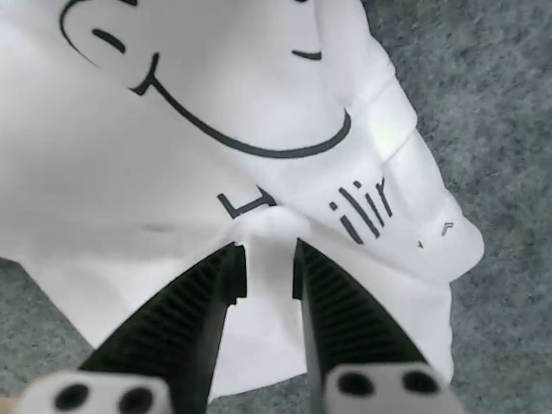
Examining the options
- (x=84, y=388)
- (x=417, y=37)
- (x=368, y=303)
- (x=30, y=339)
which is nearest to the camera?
(x=84, y=388)

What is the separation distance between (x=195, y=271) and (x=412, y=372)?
6.4 centimetres

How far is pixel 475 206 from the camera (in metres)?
0.157

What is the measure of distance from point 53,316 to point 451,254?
18.0cm

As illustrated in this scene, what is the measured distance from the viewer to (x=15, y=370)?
20.5 centimetres

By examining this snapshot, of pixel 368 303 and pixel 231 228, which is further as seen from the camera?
pixel 231 228

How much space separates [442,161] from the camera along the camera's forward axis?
0.490ft

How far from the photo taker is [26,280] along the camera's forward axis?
0.182m

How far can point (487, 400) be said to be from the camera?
0.662ft

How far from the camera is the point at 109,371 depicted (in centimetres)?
7.9

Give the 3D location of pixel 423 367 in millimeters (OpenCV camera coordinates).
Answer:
(31, 34, 79)

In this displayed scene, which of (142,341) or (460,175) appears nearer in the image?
(142,341)

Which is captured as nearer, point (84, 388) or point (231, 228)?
point (84, 388)

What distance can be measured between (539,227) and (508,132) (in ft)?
0.148

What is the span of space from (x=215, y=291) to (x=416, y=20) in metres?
0.110

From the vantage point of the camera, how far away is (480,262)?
0.550 feet

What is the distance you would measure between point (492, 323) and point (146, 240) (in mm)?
157

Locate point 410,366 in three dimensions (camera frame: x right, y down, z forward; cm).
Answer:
(2.8, 3.4, 8.0)

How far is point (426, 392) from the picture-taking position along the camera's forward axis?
7.3 centimetres

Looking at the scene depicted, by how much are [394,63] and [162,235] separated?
0.103 meters

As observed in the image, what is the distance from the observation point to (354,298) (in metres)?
0.103

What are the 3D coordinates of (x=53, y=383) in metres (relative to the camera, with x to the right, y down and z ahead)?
(-0.041, 0.034, 0.073)

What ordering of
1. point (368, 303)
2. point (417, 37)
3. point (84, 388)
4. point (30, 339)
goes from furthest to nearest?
1. point (30, 339)
2. point (417, 37)
3. point (368, 303)
4. point (84, 388)
